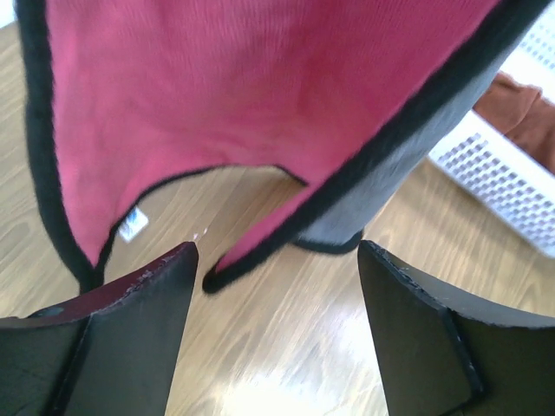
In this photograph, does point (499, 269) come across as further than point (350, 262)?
Yes

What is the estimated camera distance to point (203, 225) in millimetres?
320

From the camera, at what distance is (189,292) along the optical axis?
0.464 feet

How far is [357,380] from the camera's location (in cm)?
29.4

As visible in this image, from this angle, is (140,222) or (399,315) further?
(140,222)

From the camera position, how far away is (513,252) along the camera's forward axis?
380mm

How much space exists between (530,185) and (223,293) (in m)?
0.298

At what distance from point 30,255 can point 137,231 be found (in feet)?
0.280

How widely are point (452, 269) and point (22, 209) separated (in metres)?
0.416

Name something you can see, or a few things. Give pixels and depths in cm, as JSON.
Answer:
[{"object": "basket", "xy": [494, 173], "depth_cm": 33.4}, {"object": "reddish-brown towel", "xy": [529, 113], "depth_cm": 42.4}]

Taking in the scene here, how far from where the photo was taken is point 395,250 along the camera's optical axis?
35.1cm

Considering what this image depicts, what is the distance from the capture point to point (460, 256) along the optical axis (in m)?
0.365

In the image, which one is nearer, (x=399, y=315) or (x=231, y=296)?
(x=399, y=315)

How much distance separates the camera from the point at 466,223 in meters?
0.383

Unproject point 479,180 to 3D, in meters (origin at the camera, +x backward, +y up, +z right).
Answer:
(-0.359, 0.028, 0.214)

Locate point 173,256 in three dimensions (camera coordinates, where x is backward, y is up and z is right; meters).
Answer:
(-0.125, -0.018, -0.039)

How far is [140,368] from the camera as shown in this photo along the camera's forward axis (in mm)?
91

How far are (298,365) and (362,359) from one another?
59 millimetres
